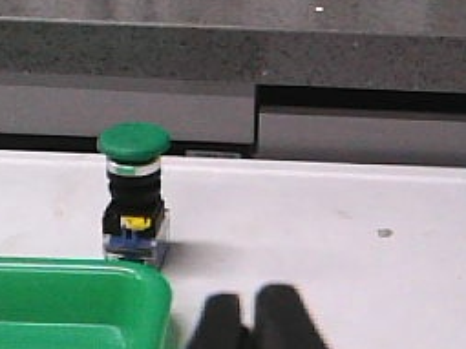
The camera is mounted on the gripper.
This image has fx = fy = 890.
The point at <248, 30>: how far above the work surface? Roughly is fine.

0.09 meters

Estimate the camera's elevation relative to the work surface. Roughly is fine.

0.27 meters

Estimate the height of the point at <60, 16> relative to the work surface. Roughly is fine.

0.09 meters

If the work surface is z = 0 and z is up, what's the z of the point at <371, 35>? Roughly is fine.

0.09 meters

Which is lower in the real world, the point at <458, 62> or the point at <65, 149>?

the point at <65, 149>

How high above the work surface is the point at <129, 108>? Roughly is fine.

0.03 meters

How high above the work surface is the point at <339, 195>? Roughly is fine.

0.00 meters

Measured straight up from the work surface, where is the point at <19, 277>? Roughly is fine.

0.02 meters

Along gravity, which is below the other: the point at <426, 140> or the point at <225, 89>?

the point at <426, 140>

